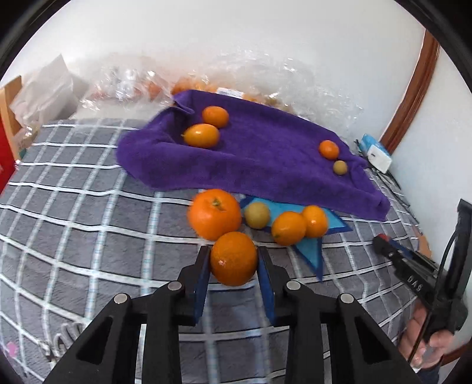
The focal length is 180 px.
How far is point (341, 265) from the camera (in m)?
0.164
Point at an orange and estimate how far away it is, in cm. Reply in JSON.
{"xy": [234, 258], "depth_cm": 10.1}
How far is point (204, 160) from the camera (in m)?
0.161
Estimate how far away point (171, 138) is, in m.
0.181
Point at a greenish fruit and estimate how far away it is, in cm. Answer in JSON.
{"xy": [256, 215], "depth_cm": 15.8}
